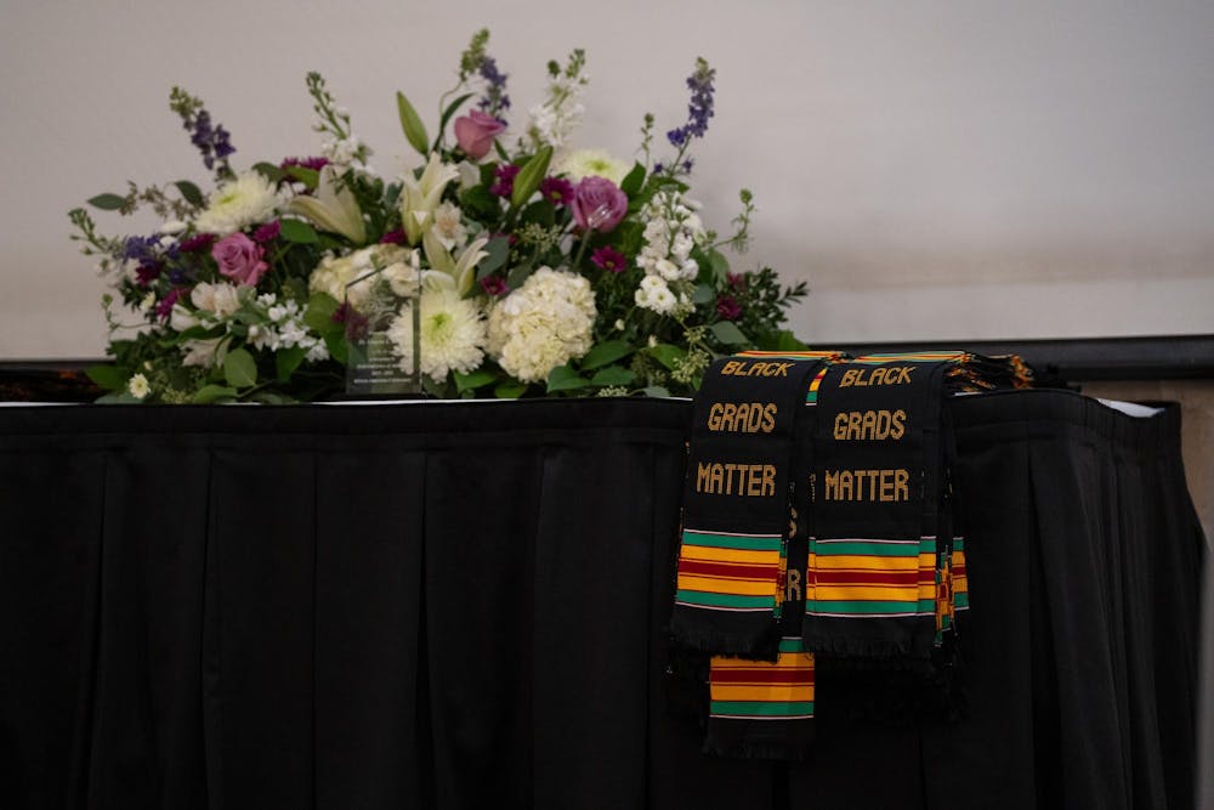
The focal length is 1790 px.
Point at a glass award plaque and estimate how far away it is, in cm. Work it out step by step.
Location: (383, 335)
Edges: (381, 267), (384, 397)
Apparent size = sqrt((384 - 381)**2 + (397 - 267)**2) = 130 px
True size ~ 14.6 cm
Depth = focal length * true size / apparent size = 1790 * 14.6 / 130 = 201.0 cm
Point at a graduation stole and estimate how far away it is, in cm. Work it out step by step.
Location: (880, 511)
Edges: (875, 657), (888, 356)
Apparent size = sqrt((888 - 875)**2 + (657 - 356)**2) = 301 px
True size ~ 27.8 cm
Depth = focal length * true size / apparent size = 1790 * 27.8 / 301 = 165.3 cm
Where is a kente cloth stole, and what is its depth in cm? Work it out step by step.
Location: (741, 505)
Edges: (724, 653), (758, 357)
Apparent size = sqrt((758 - 724)**2 + (653 - 357)**2) = 298 px
True size ~ 28.3 cm
Depth = focal length * true size / apparent size = 1790 * 28.3 / 298 = 170.0 cm
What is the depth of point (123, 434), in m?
1.963
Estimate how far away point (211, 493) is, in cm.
191.9
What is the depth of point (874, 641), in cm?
163.3
